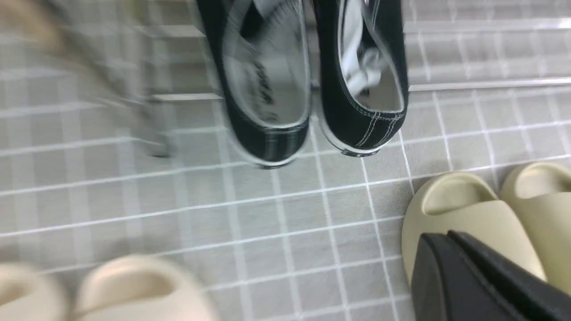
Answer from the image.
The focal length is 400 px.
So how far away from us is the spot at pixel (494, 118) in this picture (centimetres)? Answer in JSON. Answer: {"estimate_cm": 46.1}
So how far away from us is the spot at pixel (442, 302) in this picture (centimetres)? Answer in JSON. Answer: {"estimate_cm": 8.7}
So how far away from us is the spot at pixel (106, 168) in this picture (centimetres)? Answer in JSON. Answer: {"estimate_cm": 40.4}
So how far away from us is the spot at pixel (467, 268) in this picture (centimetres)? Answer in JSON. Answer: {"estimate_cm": 9.6}
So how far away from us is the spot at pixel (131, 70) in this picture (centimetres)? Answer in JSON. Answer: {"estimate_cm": 42.5}
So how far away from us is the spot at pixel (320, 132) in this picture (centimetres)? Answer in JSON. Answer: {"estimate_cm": 43.6}
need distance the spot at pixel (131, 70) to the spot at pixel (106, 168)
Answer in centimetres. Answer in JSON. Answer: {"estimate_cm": 10.7}
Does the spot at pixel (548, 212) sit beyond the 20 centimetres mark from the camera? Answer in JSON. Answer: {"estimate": true}
